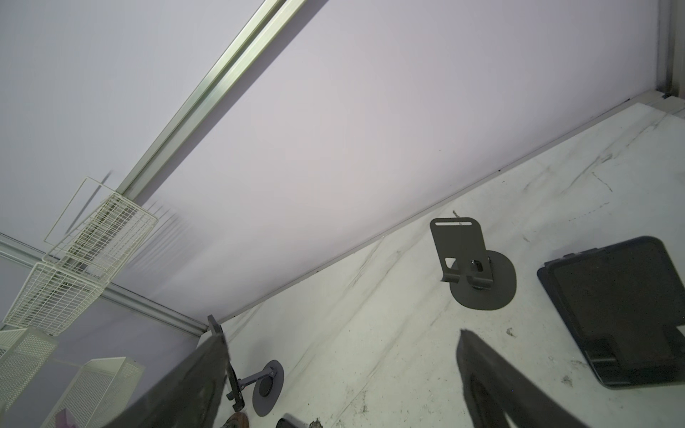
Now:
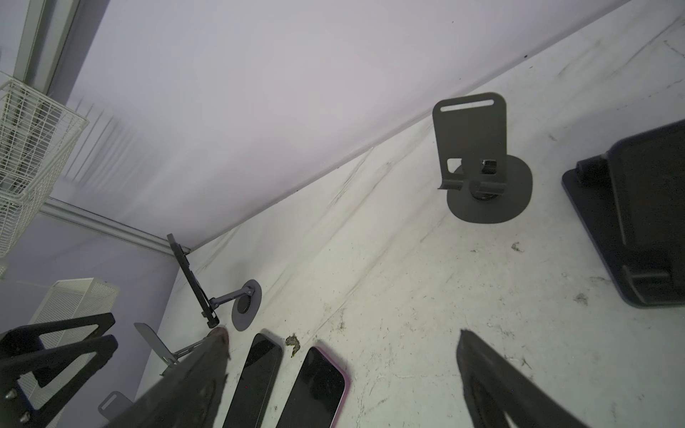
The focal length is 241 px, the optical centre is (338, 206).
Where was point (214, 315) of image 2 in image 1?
[241, 397]
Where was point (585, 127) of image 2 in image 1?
[548, 232]
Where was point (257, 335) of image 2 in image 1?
[280, 421]
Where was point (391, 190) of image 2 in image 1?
[402, 276]
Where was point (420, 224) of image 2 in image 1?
[429, 308]
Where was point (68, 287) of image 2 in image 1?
[99, 367]
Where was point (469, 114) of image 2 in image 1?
[456, 229]
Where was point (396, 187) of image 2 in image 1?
[406, 273]
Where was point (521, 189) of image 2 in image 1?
[508, 281]
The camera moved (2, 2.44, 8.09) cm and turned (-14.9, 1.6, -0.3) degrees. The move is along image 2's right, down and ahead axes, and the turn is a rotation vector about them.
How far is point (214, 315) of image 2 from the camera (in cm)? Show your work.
Match in image 1: (241, 397)
Lens distortion: small, but non-square pixels can throw off triangulation
Depth by eye: about 39.1 cm
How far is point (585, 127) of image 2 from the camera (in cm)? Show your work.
Match in image 1: (548, 232)
Lens distortion: small
With the camera's turn undone = (548, 232) rotated by (14.9, -1.6, 0.3) degrees = (538, 170)
Disparity in x = 538 - 585 = -47 px
Pixels from centre = 538 - 338 = 200 px
Depth = (focal length * move right - pixels from centre * move ahead) / disparity = (241 * 2 - 200 * 8.09) / (-47) = (482 - 1618) / (-47) = -1136 / (-47) = 24.2 cm
